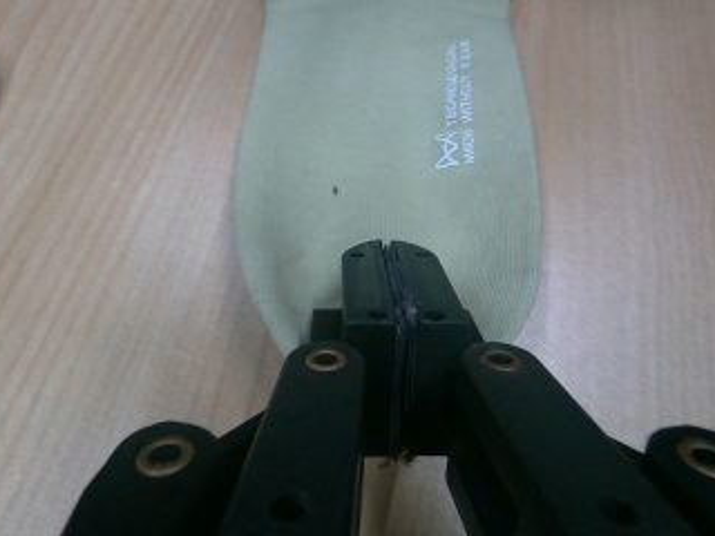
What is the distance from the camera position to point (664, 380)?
0.353 feet

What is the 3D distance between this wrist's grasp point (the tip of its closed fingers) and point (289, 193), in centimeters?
3.3

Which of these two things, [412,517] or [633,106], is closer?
[412,517]

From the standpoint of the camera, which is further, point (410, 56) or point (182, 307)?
point (410, 56)

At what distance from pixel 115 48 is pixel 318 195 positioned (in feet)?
0.33

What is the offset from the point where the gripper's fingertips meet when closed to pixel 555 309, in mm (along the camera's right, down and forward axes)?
(40, 2, 0)

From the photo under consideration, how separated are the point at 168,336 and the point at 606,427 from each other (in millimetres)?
98

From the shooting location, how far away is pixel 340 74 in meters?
0.14

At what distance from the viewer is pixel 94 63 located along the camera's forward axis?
0.503 feet

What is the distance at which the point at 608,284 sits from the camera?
0.387 ft

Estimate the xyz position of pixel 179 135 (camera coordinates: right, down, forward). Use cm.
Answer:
(-5.2, -3.9, 13.9)

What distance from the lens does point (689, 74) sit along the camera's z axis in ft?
0.49

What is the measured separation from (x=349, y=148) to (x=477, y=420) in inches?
3.10

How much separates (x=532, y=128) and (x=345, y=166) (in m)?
0.06

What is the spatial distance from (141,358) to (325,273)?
0.05m

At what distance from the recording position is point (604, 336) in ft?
0.37

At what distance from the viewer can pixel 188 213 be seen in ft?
0.42

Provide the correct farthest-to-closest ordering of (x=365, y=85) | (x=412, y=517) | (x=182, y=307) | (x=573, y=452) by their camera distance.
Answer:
(x=365, y=85), (x=182, y=307), (x=412, y=517), (x=573, y=452)

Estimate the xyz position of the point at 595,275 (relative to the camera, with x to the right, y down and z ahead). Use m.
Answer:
(0.057, 0.002, 0.119)

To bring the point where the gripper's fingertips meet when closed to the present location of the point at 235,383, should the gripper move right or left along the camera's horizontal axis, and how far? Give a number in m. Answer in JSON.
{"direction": "left", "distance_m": 0.033}

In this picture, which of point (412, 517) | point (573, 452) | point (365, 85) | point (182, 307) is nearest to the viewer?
point (573, 452)

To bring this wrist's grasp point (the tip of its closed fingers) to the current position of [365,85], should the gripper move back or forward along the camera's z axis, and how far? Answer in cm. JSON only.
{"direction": "forward", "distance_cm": 2.2}

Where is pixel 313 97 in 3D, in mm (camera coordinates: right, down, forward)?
(-12, -47, 134)

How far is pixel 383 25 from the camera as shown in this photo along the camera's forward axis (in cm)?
15.0

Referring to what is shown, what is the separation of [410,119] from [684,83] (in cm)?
8.7

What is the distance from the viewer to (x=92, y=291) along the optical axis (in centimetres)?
11.7
